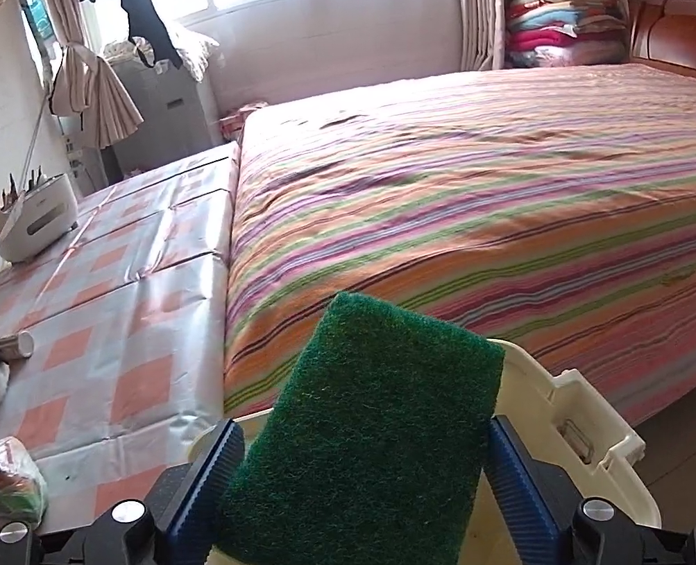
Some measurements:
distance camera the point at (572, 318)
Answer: About 39.1cm.
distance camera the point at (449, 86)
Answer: About 120.5cm.
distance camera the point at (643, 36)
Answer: About 156.8cm.
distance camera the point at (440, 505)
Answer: About 9.2cm.
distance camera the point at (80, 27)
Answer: About 129.8cm.
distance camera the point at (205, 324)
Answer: About 35.3cm.
